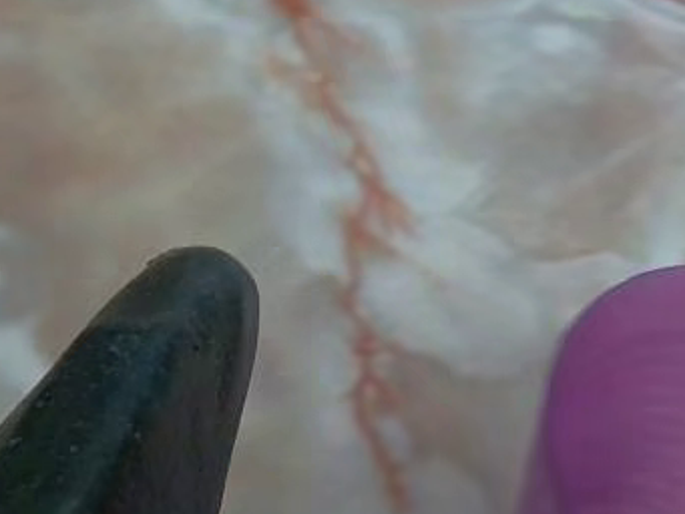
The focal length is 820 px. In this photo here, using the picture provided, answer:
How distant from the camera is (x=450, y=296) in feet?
0.810

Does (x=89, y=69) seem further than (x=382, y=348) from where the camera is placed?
Yes

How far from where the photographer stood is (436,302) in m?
0.245

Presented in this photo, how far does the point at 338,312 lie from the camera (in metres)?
0.241

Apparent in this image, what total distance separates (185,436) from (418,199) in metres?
0.204

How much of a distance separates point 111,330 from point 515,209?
209 mm

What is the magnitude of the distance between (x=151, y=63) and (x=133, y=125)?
1.42 inches

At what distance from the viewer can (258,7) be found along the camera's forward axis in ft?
1.133

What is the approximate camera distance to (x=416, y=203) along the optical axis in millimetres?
273

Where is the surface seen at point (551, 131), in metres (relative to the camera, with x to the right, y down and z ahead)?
(0.079, -0.048, 0.304)

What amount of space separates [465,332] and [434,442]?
0.038 meters

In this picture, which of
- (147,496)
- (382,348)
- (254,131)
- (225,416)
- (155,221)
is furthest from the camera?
(254,131)

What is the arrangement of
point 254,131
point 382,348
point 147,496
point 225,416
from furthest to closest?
point 254,131, point 382,348, point 225,416, point 147,496

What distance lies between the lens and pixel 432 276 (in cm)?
25.2

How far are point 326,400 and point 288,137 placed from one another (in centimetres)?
10.7

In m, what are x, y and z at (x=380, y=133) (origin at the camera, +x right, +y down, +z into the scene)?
(0.014, -0.045, 0.296)

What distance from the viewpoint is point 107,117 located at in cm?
29.3

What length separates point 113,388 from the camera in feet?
0.235

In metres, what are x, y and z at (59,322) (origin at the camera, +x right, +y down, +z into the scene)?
(-0.076, 0.018, 0.234)

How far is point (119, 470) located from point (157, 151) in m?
0.227

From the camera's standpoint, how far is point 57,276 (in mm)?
245

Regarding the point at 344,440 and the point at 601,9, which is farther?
the point at 601,9
